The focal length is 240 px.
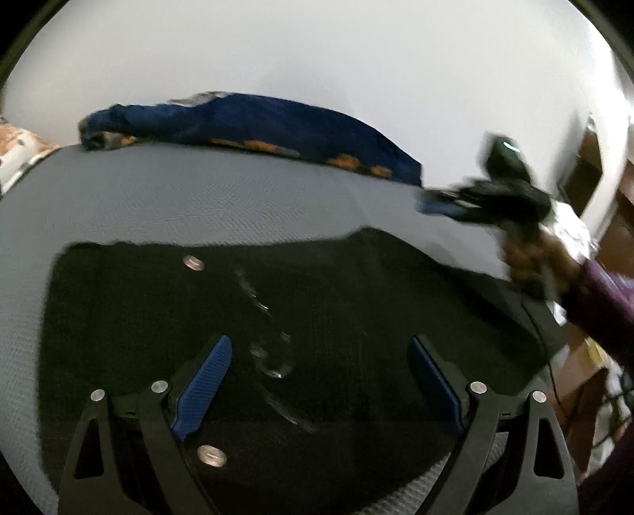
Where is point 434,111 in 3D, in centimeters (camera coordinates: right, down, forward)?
(32.8, -43.6, 52.1)

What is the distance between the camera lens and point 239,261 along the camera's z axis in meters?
0.184

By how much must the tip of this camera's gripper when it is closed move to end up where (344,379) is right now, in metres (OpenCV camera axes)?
(0.018, 0.037, 0.013)

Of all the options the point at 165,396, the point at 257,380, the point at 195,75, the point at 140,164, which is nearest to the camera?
the point at 165,396

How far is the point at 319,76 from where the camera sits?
0.424m

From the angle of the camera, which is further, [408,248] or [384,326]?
[408,248]

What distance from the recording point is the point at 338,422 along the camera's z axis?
4.68 inches

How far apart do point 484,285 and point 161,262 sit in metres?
0.403

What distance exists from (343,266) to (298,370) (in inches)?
4.30

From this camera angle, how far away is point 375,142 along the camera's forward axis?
19.40 inches

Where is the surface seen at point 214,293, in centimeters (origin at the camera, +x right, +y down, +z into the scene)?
(-6.9, 1.8, 15.4)

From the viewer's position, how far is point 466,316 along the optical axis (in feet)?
0.790

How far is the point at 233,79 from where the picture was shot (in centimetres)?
38.5

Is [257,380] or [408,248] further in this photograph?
[408,248]

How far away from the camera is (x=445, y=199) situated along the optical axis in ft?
0.881

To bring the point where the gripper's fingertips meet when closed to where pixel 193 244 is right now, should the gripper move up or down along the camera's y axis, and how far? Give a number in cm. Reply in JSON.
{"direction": "up", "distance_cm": 5.6}

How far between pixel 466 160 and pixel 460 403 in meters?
0.856

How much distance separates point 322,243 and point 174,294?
0.145 m

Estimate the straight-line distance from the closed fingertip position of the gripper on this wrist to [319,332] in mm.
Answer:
35

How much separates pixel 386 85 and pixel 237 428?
2.198ft

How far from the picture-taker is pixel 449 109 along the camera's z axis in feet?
1.702

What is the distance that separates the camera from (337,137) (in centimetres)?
45.4

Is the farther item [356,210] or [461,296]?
[356,210]

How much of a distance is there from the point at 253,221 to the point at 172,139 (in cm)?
30.1

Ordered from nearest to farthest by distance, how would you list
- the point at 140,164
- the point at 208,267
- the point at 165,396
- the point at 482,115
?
the point at 165,396
the point at 208,267
the point at 140,164
the point at 482,115

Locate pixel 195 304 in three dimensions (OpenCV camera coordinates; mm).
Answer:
(-77, 24, 141)

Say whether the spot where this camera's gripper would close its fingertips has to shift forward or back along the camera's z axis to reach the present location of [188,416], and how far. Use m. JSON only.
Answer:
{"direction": "back", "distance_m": 0.071}
